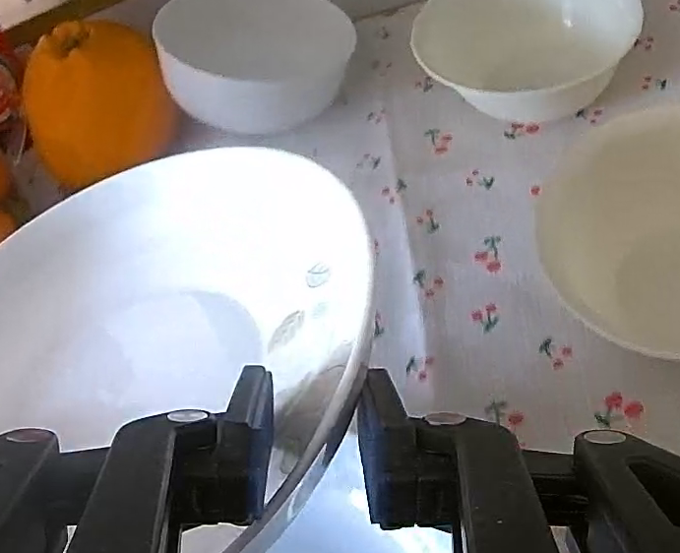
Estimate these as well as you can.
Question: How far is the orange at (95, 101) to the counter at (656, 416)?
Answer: 12.2 inches

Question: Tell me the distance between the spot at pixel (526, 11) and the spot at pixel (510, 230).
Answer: 5.4 inches

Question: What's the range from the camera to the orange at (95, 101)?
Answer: 14.6 inches

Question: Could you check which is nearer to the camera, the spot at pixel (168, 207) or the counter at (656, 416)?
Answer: the spot at pixel (168, 207)

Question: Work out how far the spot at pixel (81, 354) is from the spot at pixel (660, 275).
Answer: 8.5 inches

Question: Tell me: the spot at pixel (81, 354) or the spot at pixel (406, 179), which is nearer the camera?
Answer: the spot at pixel (81, 354)

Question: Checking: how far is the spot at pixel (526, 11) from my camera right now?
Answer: 14.5 inches

